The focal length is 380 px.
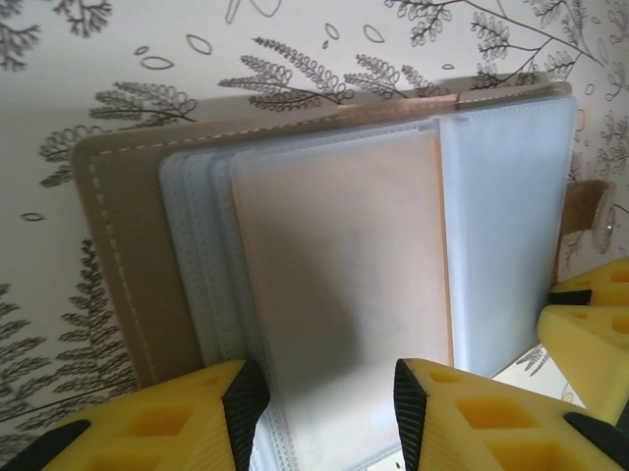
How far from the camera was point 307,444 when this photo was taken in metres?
0.101

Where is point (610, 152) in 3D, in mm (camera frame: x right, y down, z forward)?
(133, -38, 173)

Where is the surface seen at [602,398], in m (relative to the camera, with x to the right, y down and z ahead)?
(0.093, 0.053, 0.124)

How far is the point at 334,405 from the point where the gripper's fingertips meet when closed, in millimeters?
15

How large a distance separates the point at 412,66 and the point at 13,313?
11.5 centimetres

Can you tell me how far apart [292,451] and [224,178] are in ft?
0.237

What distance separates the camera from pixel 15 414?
0.077m

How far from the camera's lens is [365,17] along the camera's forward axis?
102mm

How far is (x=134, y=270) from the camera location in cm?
8.2

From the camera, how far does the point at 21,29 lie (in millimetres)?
69

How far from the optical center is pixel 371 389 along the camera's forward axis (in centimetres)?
10.8

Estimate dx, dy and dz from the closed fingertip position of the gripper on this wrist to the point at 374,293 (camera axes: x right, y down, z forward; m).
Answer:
(0.013, -0.019, 0.009)

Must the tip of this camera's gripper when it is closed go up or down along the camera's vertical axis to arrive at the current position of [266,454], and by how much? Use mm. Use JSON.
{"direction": "down", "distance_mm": 23}

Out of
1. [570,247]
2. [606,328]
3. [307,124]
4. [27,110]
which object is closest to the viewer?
[27,110]

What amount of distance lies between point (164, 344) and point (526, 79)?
0.480 feet

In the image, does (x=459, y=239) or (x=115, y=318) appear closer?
(x=115, y=318)

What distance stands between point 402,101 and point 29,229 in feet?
0.317

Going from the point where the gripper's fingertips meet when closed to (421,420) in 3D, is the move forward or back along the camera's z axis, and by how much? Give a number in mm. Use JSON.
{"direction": "back", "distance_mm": 22}

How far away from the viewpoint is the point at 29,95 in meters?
0.071

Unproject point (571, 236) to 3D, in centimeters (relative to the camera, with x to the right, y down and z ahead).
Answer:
(11.1, 0.0, 16.6)

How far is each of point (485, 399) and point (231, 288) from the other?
0.056 m

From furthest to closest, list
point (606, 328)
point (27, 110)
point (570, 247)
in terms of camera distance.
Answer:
point (570, 247), point (606, 328), point (27, 110)

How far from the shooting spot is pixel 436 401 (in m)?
0.067

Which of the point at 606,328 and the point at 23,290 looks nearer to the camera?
the point at 23,290

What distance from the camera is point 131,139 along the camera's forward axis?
0.259 feet

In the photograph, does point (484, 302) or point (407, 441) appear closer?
point (407, 441)
